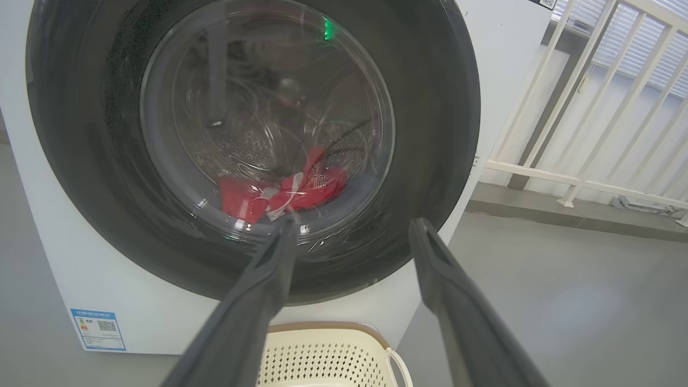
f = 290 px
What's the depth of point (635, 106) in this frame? about 1.32 meters
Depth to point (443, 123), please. about 0.33 meters
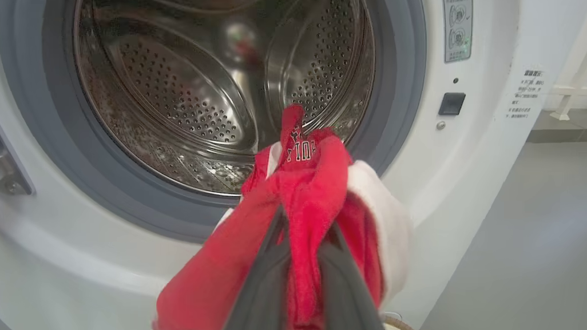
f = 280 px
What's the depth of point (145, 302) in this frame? about 0.32 meters
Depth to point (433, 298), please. about 0.43 meters
